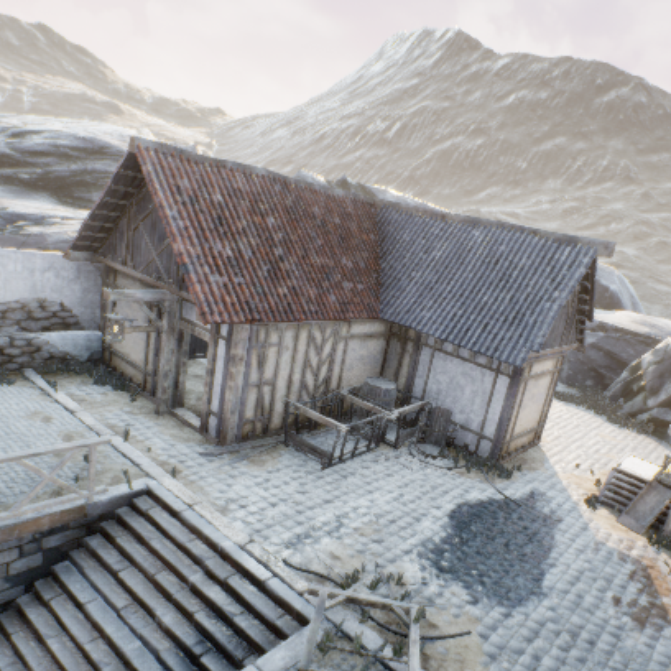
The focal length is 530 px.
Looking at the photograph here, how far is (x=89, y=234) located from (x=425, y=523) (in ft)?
34.5

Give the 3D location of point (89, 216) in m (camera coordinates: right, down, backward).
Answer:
(-5.57, -2.70, -13.34)

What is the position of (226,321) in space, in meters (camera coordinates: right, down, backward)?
(-2.07, -0.23, -10.79)

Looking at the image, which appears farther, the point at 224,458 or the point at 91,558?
the point at 224,458

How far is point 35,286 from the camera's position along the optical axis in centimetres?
1461

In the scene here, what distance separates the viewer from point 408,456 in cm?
1299

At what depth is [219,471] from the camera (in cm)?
1098

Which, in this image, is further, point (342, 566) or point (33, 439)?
point (33, 439)

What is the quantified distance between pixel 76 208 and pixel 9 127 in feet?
21.8

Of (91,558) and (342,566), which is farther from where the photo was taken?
(91,558)

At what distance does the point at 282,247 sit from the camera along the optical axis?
13135 mm

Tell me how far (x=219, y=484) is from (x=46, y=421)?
4240 millimetres

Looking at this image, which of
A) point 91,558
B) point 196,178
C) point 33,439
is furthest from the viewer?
point 196,178

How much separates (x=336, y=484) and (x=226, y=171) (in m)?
7.73

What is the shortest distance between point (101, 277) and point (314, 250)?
5.97 meters

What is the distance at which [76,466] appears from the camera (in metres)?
10.4

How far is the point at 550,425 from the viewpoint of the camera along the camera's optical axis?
17103mm

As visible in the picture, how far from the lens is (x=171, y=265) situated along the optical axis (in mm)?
12399

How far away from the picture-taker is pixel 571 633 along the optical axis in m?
7.54

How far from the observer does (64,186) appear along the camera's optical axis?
2634cm

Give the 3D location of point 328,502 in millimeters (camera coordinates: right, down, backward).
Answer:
(-103, 3342, -10364)

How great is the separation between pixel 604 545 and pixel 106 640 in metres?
9.28

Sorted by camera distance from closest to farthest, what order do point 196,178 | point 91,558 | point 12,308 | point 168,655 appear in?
point 168,655
point 91,558
point 196,178
point 12,308
